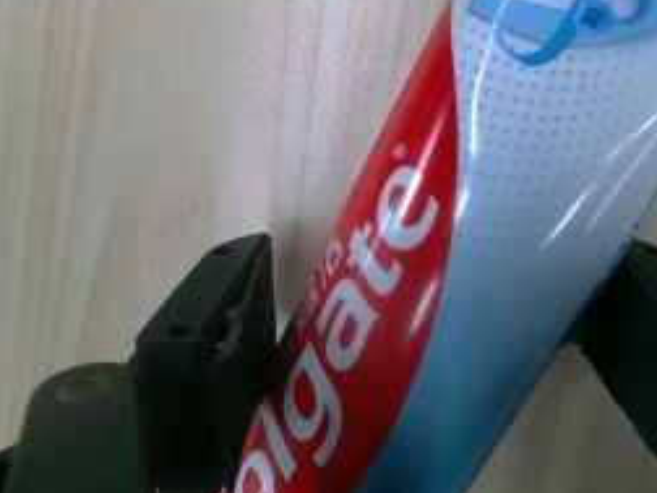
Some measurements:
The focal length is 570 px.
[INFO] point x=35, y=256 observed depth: 13.1 cm.
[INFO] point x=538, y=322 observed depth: 7.9 cm.
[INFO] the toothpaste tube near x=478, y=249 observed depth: 7.6 cm.
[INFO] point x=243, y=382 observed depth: 7.8 cm.
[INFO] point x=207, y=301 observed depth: 7.5 cm.
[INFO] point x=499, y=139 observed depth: 7.4 cm.
